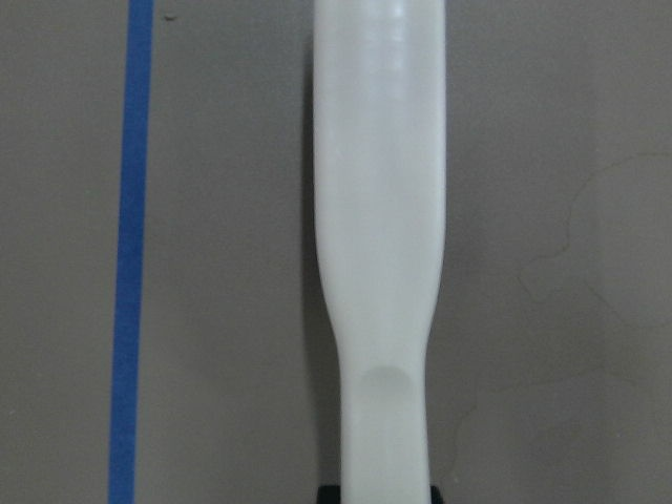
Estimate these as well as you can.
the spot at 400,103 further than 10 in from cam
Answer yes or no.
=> no
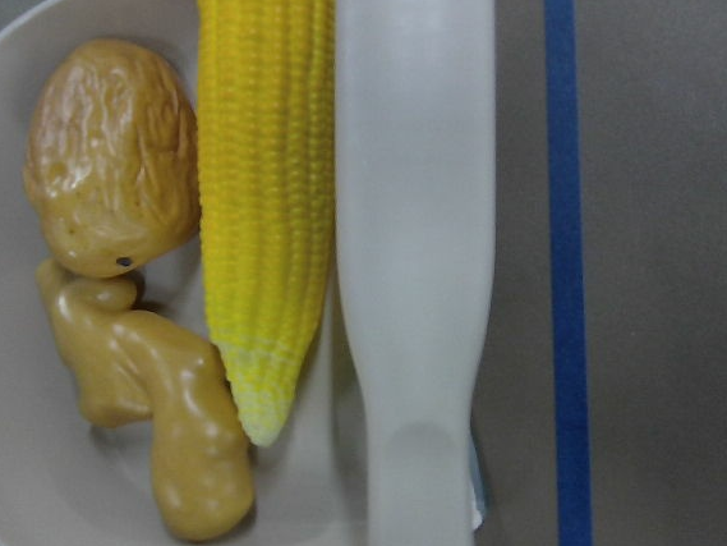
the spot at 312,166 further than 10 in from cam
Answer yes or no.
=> no
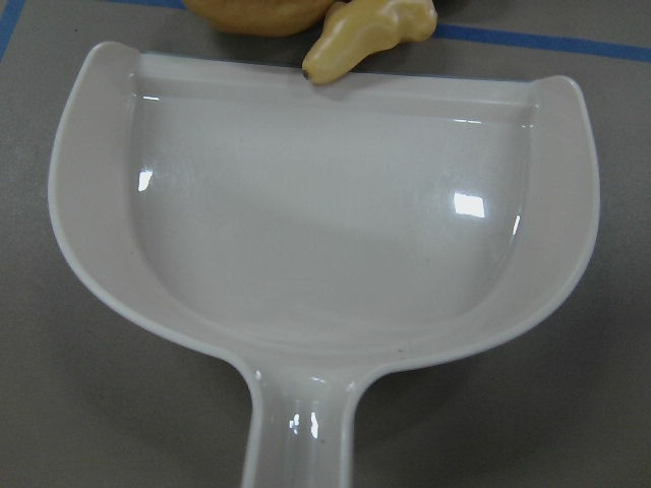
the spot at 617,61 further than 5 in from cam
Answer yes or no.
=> yes
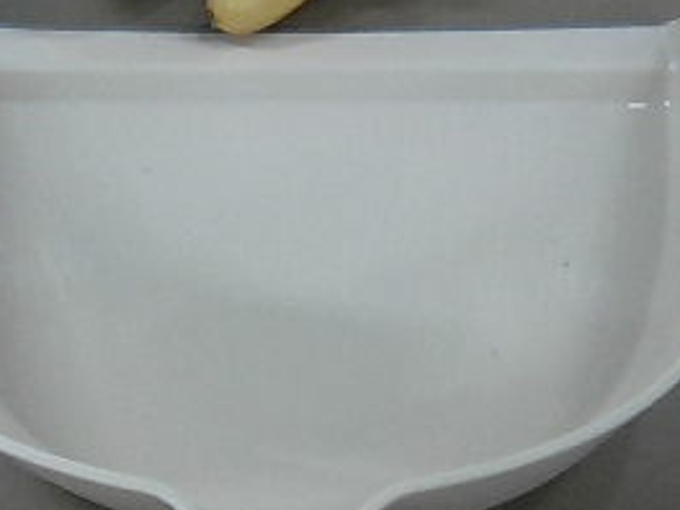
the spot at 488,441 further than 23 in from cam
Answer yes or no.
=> no
